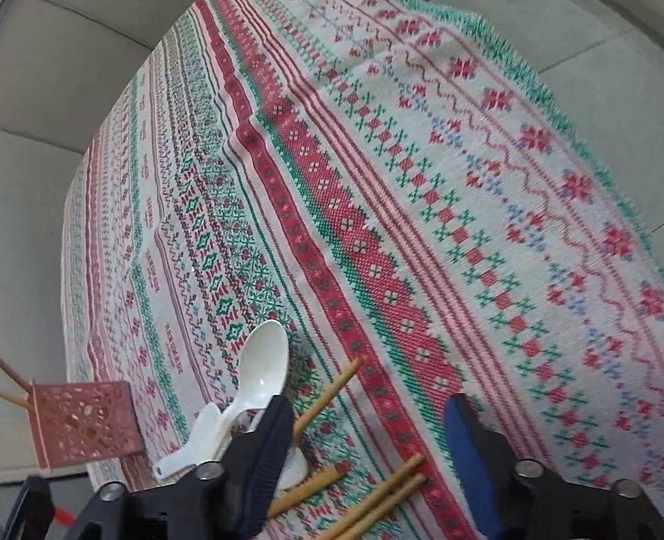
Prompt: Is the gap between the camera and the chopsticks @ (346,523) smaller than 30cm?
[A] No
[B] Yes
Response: B

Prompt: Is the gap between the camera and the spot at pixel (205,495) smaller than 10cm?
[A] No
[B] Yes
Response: B

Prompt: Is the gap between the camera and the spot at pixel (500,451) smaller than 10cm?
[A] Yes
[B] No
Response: A

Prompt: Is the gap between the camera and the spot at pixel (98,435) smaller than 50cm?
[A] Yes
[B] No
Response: A

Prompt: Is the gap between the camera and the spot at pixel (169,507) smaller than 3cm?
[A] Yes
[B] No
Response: B

